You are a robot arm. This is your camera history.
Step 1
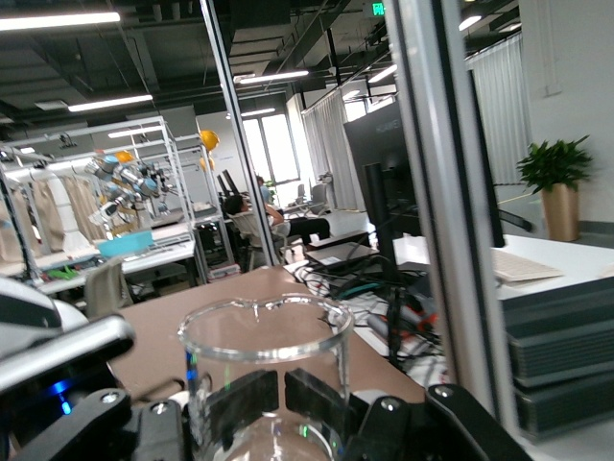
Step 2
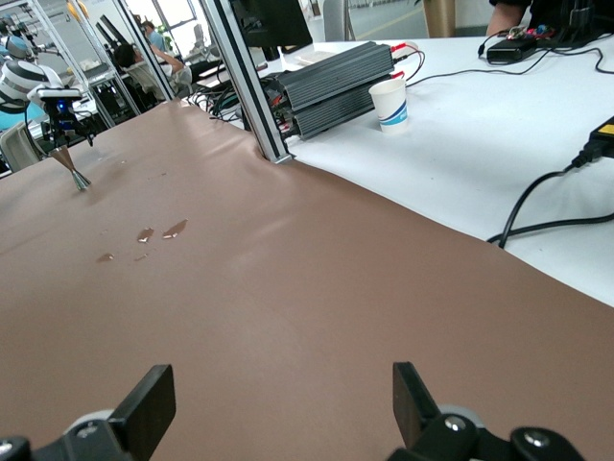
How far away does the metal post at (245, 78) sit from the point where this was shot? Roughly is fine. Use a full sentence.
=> In camera coordinates, the metal post at (245, 78) has a depth of 66 cm.
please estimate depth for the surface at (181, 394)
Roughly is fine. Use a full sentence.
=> In this image, the depth of the surface at (181, 394) is roughly 37 cm.
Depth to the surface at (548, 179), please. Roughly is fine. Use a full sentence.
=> Measured from the camera, the surface at (548, 179) is 47 cm away.
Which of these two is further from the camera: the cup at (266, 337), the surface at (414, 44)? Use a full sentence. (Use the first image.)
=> Comparing the surface at (414, 44) and the cup at (266, 337), the more distant object is the surface at (414, 44).
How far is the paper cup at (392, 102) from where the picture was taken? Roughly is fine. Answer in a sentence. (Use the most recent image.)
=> The camera's distance to the paper cup at (392, 102) comes out to 68 cm.
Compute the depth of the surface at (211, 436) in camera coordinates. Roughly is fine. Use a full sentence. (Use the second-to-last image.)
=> The range from the camera to the surface at (211, 436) is 9 cm.
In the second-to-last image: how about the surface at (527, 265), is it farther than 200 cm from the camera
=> No
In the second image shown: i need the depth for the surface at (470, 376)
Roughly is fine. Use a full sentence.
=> The camera is separated from the surface at (470, 376) by 30 cm.
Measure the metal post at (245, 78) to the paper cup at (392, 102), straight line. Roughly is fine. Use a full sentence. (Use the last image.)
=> From the metal post at (245, 78) to the paper cup at (392, 102) it is 27 cm.
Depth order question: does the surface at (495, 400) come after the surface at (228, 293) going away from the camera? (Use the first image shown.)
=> No
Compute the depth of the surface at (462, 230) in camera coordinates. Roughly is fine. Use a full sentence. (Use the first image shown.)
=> The distance between the lens and the surface at (462, 230) is 29 cm.
